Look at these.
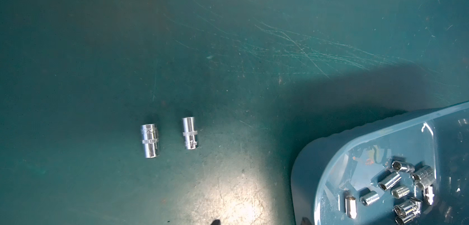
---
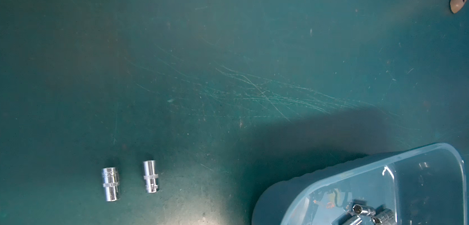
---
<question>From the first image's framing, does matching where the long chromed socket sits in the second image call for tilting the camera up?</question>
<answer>yes</answer>
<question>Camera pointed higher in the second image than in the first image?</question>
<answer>yes</answer>
